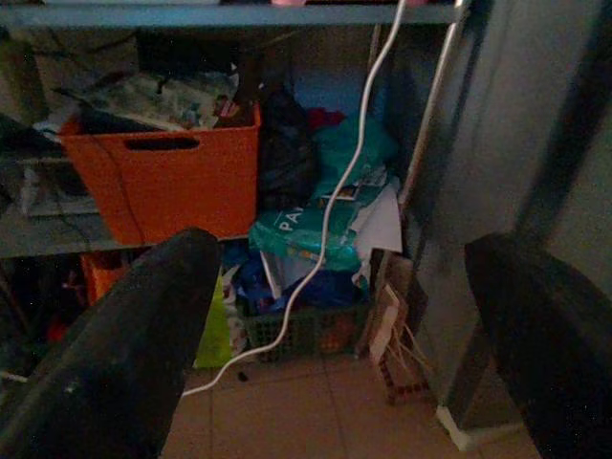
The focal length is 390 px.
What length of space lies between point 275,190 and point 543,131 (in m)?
0.41

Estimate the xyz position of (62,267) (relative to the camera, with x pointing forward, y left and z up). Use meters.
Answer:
(0.803, 0.508, -0.088)

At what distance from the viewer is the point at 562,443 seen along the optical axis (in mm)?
67

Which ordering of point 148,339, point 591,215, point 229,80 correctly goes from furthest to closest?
point 229,80 → point 591,215 → point 148,339

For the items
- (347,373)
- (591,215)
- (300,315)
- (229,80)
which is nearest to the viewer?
(591,215)

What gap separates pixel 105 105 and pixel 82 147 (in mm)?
120

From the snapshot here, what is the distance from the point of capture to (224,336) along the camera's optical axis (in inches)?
35.26

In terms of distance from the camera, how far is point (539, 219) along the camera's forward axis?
1.696ft

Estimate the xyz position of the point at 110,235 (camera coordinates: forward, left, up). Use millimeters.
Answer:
(683, 347, -18)

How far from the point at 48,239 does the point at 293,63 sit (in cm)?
61.8

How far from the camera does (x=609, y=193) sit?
44.1 centimetres

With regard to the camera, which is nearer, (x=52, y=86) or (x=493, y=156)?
(x=493, y=156)

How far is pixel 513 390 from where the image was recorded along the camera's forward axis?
3.19 inches

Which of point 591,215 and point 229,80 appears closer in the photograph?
point 591,215

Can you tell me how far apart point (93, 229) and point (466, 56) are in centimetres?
70.1

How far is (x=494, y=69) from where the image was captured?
1.790 ft

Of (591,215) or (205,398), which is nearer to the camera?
(591,215)

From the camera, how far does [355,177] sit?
74.8 centimetres

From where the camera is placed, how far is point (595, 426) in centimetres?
6.1

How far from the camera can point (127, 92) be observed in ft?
2.17

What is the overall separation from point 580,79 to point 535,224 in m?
0.19

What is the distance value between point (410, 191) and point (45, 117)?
75.2cm

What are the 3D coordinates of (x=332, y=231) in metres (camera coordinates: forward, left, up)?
(0.678, -0.046, -0.012)
